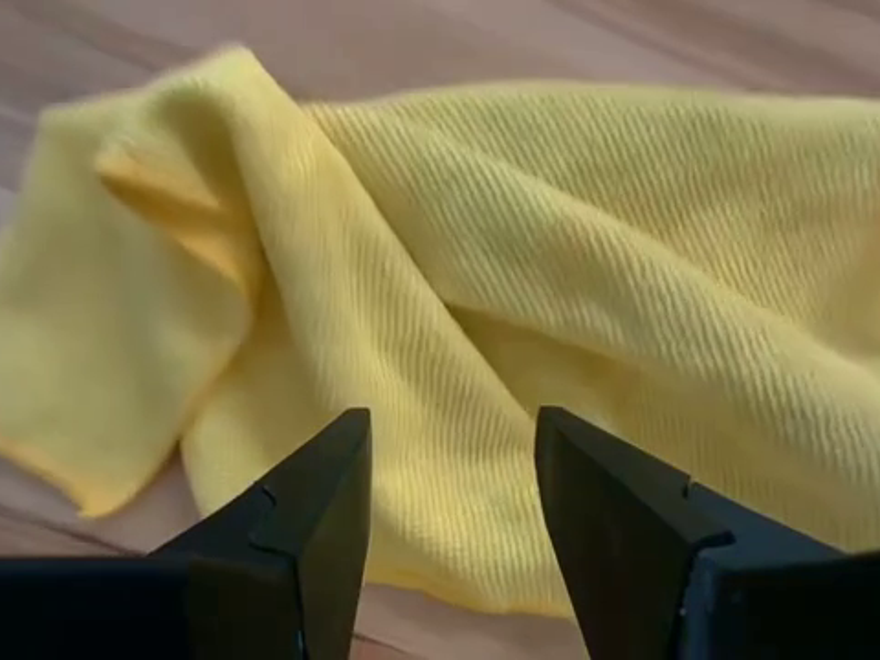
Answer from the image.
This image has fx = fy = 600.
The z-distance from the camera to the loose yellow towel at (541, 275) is 5.6 inches.
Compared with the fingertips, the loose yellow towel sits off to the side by 0.9 inches right.
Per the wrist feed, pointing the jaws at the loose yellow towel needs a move up.
